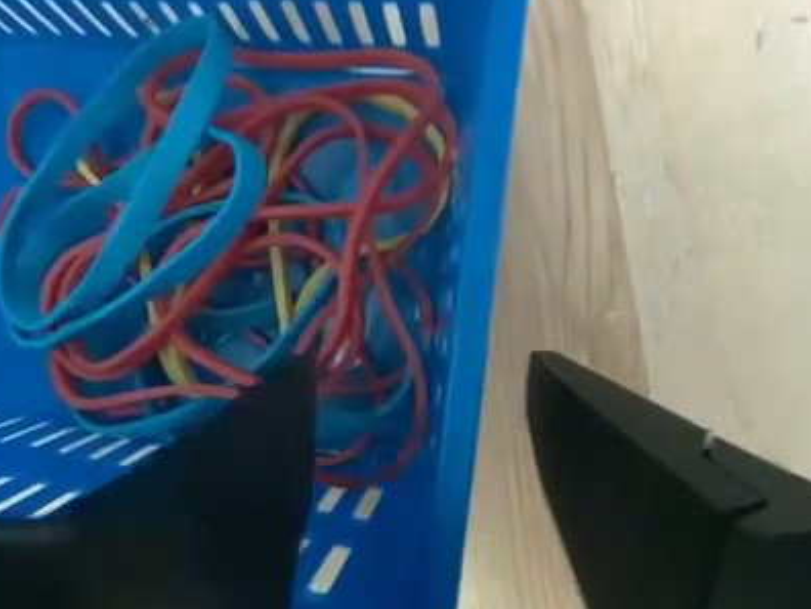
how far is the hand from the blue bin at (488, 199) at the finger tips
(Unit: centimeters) 4
